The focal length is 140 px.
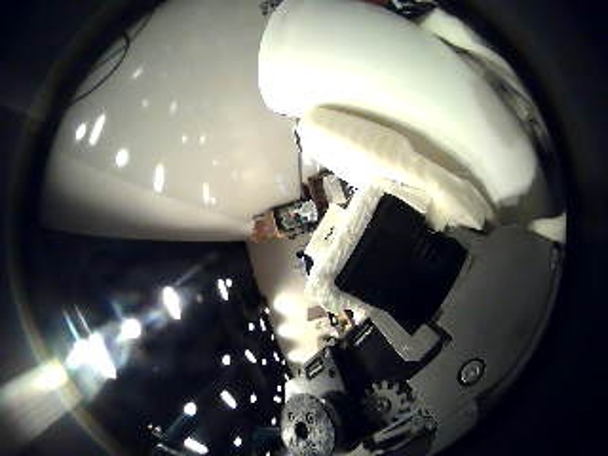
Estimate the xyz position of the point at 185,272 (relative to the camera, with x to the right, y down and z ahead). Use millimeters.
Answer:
(-3177, 1275, 3094)

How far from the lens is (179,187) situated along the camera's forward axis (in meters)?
1.053

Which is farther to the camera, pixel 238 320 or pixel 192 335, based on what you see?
pixel 238 320

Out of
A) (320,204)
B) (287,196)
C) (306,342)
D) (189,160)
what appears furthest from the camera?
(306,342)

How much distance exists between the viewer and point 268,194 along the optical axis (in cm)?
190.5

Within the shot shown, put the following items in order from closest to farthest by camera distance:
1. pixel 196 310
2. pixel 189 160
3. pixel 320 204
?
pixel 189 160 < pixel 320 204 < pixel 196 310

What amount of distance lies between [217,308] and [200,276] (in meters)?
1.152

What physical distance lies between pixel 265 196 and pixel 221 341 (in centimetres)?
443.9

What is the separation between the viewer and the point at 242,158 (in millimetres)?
1021

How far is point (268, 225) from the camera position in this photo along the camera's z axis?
250.9cm

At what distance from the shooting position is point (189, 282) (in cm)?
309.7

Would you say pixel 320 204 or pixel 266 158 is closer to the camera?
pixel 266 158

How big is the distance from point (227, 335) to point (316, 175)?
5.110 meters

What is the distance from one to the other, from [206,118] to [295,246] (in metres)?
6.067

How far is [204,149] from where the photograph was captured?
2.522ft

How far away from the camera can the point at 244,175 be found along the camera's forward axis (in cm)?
127.7

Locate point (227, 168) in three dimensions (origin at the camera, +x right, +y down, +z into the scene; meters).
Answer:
(-0.634, -0.483, 1.074)

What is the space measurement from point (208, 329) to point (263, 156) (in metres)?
4.542

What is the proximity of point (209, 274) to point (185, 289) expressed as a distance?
114.6 cm

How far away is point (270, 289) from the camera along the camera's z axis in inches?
259.64

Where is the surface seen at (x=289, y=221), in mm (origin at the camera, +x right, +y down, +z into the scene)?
(-151, -50, 1678)

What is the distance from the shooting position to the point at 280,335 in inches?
238.01

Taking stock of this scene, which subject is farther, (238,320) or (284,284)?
(284,284)
